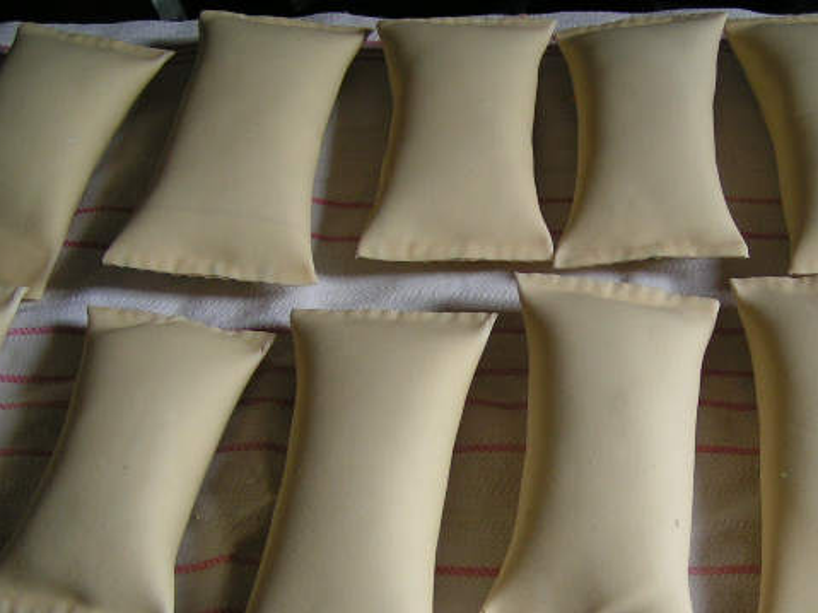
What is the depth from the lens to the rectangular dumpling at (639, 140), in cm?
56.4
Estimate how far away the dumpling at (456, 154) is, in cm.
56.4
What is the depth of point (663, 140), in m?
0.547
